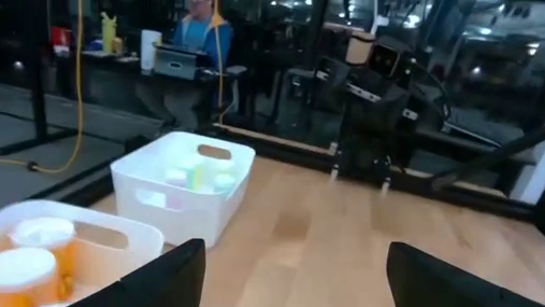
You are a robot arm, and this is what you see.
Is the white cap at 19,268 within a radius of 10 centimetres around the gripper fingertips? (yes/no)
No.
